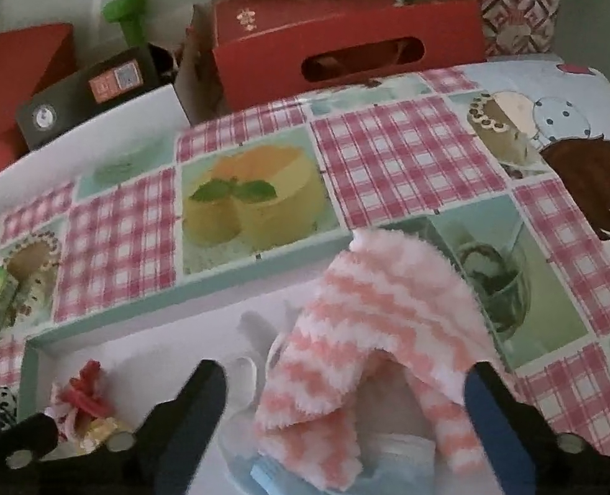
Looking through the camera, the spot at pixel 152,241 is about 27.9 cm away.
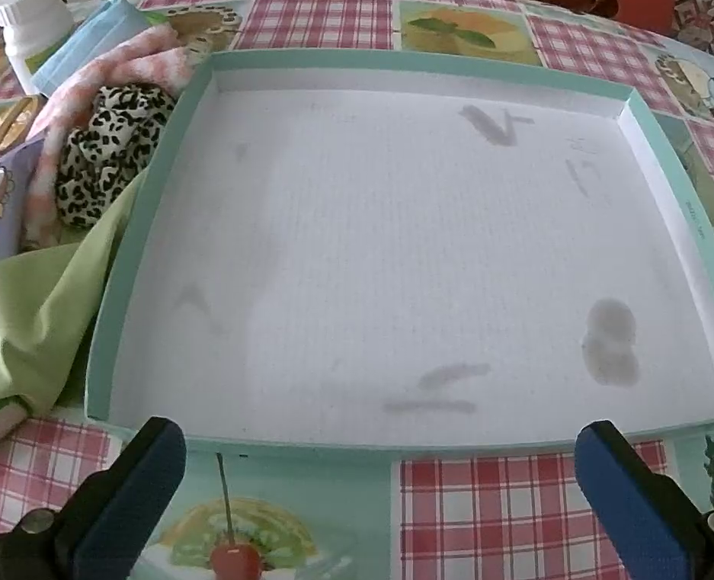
Looking through the camera, the spot at pixel 189,158 is about 24.4 cm away.
